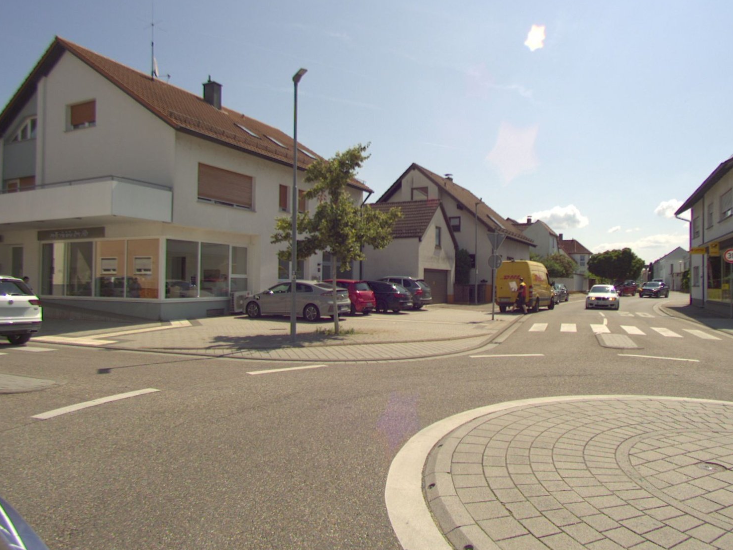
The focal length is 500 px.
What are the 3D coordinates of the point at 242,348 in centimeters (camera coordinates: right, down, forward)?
(-276, 159, 1136)

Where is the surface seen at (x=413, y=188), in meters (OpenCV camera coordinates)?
(3.58, -6.32, 37.29)

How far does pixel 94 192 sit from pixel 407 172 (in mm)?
24536

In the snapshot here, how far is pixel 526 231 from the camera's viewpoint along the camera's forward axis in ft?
178

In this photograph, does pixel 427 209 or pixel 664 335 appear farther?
pixel 427 209

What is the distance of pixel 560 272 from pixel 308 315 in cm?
3356

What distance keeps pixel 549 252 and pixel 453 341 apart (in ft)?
146

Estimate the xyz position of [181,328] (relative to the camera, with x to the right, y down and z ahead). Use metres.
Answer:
(-5.74, 1.62, 15.92)

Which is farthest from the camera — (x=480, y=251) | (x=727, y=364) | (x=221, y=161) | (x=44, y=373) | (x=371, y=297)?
(x=480, y=251)

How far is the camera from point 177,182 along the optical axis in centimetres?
1827

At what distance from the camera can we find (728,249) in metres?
20.7

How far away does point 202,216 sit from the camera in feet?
63.1

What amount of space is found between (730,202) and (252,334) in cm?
2302

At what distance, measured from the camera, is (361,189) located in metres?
27.9

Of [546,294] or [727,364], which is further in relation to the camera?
[546,294]

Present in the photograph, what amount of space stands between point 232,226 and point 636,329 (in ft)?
51.1

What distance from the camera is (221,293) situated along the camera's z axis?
22.1m

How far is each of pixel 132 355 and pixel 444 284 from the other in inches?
920

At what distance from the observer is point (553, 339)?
44.3ft

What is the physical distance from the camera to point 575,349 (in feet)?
36.5

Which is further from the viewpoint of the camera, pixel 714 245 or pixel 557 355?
pixel 714 245

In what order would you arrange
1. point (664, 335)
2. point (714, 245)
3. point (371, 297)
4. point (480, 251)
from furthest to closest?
point (480, 251) → point (714, 245) → point (371, 297) → point (664, 335)

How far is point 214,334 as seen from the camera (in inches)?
557
